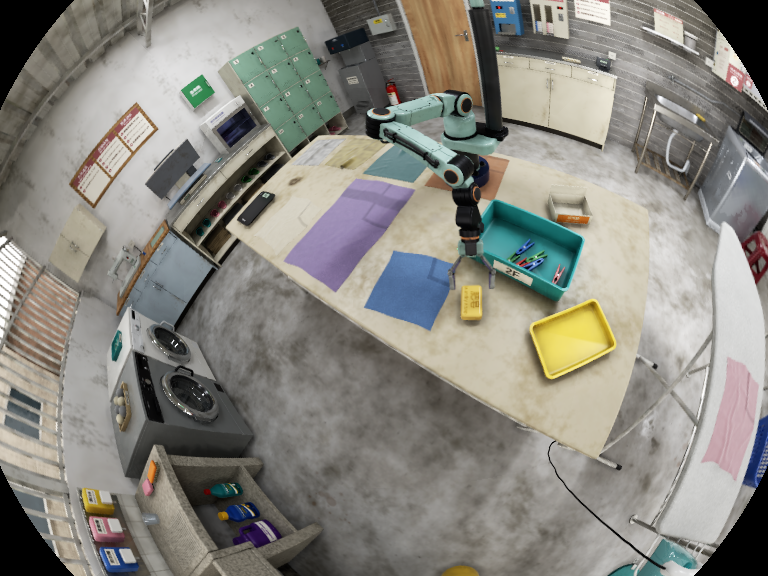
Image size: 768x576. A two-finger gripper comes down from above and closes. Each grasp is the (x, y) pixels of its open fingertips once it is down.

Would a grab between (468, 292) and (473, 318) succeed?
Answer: No

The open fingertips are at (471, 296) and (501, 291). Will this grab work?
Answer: No

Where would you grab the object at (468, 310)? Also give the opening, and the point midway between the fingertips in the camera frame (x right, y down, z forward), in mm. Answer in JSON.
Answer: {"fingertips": [[456, 305], [485, 304]], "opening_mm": 70, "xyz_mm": [213, 42, 599]}

